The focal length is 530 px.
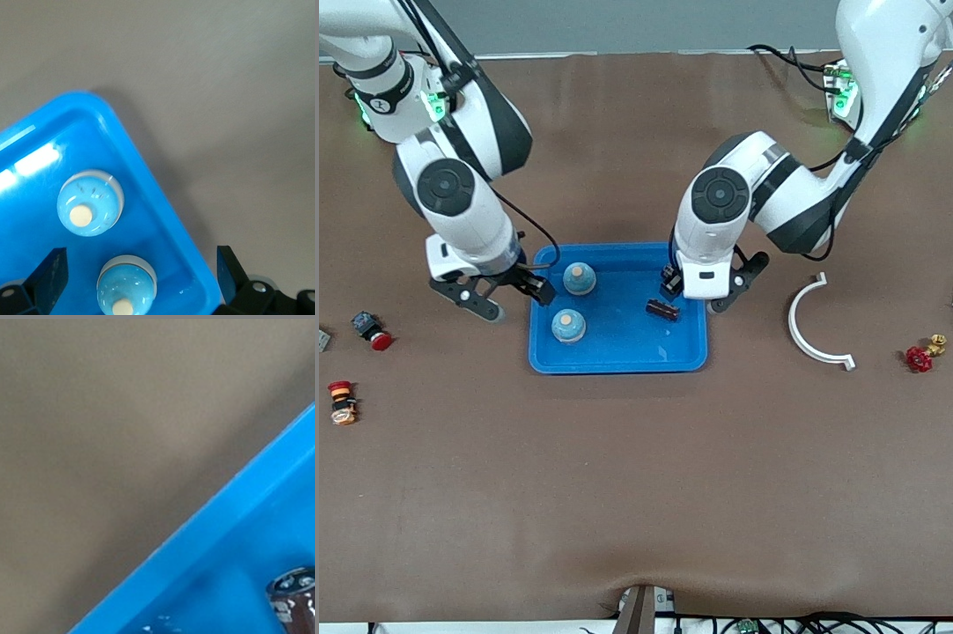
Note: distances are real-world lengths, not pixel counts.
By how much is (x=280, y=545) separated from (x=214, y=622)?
0.048m

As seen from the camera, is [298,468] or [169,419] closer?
[298,468]

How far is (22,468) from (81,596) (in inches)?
2.60

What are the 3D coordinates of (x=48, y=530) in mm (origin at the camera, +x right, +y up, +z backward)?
(-51, -26, -249)

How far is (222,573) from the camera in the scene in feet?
0.762

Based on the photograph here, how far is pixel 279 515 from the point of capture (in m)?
0.224

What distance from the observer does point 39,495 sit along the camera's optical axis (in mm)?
247

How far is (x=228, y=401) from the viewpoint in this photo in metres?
0.225

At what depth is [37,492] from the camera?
247 millimetres

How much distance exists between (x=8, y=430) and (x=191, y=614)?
0.384ft

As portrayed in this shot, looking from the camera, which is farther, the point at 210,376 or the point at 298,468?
the point at 210,376

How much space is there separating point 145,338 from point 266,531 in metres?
0.097

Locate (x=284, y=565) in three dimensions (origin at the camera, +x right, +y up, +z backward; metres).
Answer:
(0.056, -0.040, -0.227)

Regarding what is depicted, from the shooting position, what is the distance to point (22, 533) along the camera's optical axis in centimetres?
25.1

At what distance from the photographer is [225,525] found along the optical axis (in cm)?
19.6

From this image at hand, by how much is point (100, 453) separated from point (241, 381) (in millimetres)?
69

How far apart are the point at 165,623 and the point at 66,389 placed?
0.374 ft

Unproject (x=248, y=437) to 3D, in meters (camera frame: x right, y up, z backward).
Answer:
(0.039, 0.017, -0.226)

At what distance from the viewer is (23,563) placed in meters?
0.254

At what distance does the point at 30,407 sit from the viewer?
0.790 ft
